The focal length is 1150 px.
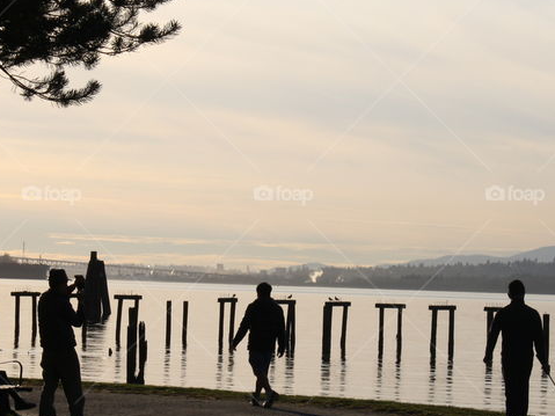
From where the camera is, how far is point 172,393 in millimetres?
22065

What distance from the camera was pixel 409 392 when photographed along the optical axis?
40481 mm

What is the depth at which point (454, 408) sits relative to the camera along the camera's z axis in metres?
20.2

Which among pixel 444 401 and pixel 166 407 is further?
pixel 444 401

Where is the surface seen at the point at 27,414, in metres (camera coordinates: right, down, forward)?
(-3.77, 3.11, 17.28)

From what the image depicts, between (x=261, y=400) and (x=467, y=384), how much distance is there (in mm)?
26319

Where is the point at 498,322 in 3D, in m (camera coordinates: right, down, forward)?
(3.14, 1.63, 16.41)

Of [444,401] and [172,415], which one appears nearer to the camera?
[172,415]

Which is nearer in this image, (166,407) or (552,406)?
(166,407)

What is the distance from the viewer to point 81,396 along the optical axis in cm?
1475

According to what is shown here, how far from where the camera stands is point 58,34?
1330 cm

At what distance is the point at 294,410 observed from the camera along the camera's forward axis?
19.4 m

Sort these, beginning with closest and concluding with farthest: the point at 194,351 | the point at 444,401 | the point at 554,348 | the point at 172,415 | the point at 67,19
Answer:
the point at 67,19, the point at 172,415, the point at 444,401, the point at 194,351, the point at 554,348

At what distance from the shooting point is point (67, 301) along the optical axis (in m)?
15.0

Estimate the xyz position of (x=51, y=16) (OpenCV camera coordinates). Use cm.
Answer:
(-260, -220, 1325)

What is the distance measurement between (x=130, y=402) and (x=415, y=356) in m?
47.5

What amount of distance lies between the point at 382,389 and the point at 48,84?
1143 inches

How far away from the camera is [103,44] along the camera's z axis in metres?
13.8

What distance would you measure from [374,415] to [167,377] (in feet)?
84.2

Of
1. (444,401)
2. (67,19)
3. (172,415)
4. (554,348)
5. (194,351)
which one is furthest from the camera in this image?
(554,348)

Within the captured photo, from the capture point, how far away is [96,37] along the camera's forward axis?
44.2 ft

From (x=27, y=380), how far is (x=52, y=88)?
10.7m

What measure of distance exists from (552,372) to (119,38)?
152 ft
